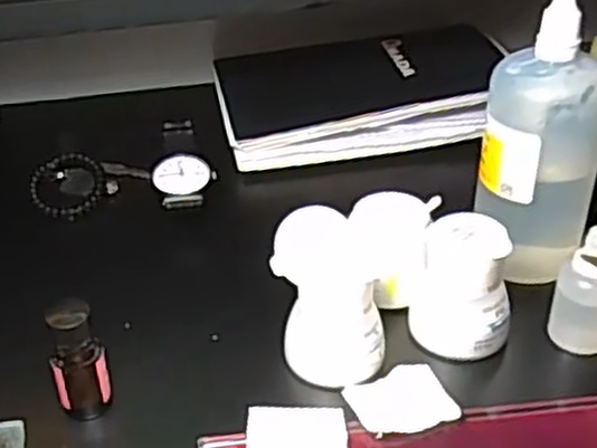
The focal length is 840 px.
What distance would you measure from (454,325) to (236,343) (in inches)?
4.45

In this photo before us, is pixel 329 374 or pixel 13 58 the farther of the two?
pixel 13 58

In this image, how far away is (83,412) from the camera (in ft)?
1.332

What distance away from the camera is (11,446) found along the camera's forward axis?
385 millimetres

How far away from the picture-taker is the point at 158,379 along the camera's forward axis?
1.407 feet

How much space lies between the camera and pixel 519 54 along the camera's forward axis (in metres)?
0.447

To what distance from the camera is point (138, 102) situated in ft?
2.119

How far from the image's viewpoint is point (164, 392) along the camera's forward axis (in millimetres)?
421

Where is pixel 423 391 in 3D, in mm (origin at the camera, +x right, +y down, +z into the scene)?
(59, 80, 406)

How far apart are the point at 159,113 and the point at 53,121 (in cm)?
8.6

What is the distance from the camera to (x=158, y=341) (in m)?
0.451

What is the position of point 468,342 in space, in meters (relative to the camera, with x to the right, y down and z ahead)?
(0.085, 0.060, 0.431)

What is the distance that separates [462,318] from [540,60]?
0.135 metres

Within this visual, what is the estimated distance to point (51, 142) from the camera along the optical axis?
2.014 feet

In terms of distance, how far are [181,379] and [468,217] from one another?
16.8 centimetres

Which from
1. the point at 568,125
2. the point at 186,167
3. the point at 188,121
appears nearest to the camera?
the point at 568,125

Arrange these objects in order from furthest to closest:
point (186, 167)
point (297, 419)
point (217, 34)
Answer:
point (217, 34) > point (186, 167) > point (297, 419)

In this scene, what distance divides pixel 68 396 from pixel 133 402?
34 mm

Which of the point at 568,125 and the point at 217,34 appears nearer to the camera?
the point at 568,125

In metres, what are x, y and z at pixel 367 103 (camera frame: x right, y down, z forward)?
(0.048, -0.086, 0.610)

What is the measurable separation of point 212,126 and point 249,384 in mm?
249

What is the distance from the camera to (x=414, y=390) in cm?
40.7

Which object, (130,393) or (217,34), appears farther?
(217,34)
